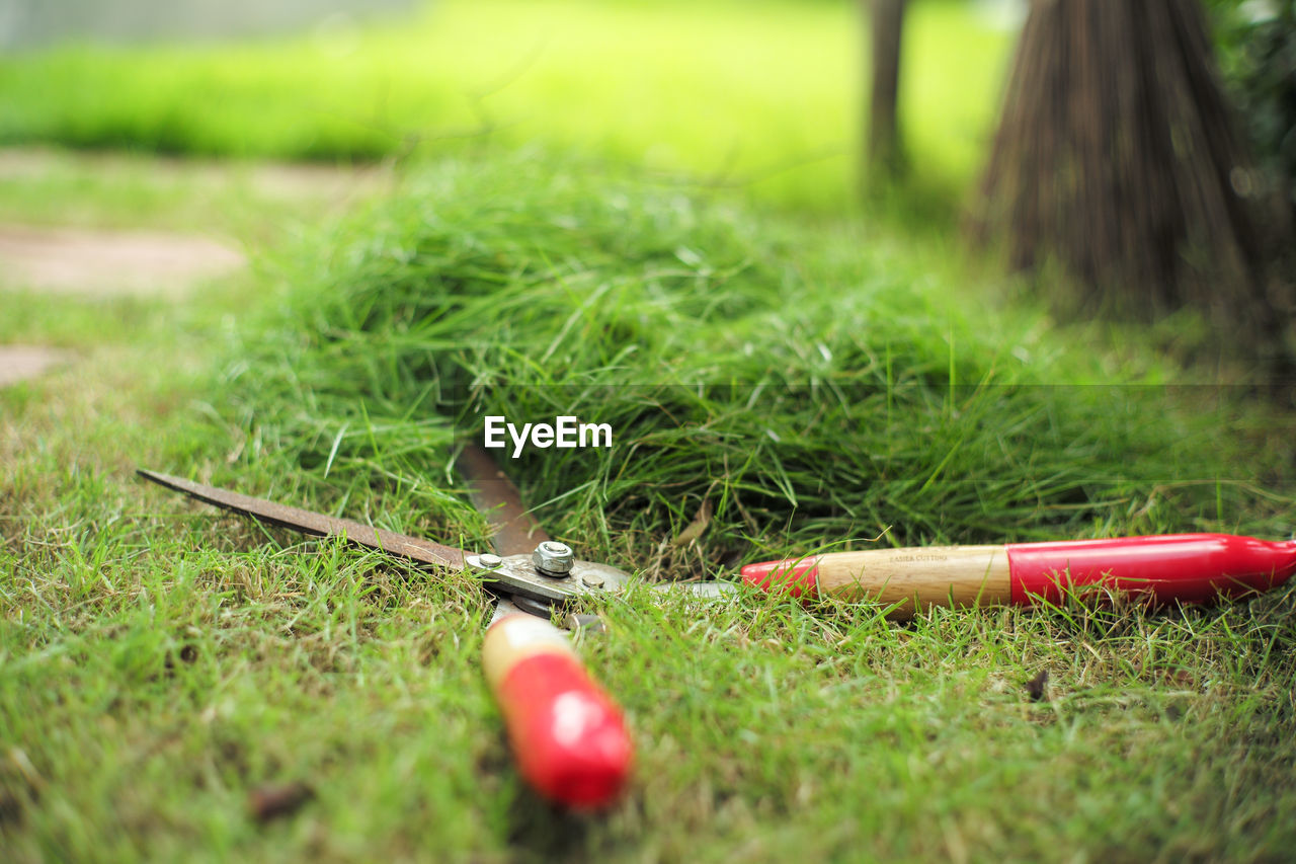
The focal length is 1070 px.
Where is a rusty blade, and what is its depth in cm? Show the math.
Pixel: (410, 546)
Endpoints: (138, 472), (620, 585)
Apparent span = sqrt((620 - 138)**2 + (585 - 472)**2) = 495 px
Actual span ~ 23.4 cm
Distance from the camera = focal length * actual span / apparent span = 1070 * 23.4 / 495 = 50.6 cm
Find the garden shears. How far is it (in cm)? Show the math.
Pixel: (516, 632)
Endpoints: (143, 471), (630, 740)
Apparent span = sqrt((630 - 143)**2 + (740 - 471)**2) = 556 px
Actual span ~ 21.4 cm
Distance from the camera = focal length * actual span / apparent span = 1070 * 21.4 / 556 = 41.2 cm
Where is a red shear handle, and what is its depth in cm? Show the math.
Pixel: (556, 714)
Endpoints: (504, 618), (605, 804)
Apparent span = sqrt((605 - 504)**2 + (804 - 618)**2) = 212 px
Actual span ~ 7.3 cm
Distance from the camera = focal length * actual span / apparent span = 1070 * 7.3 / 212 = 36.8 cm
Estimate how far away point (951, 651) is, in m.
0.495
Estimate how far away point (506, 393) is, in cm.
61.2
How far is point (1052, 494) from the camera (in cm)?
61.2
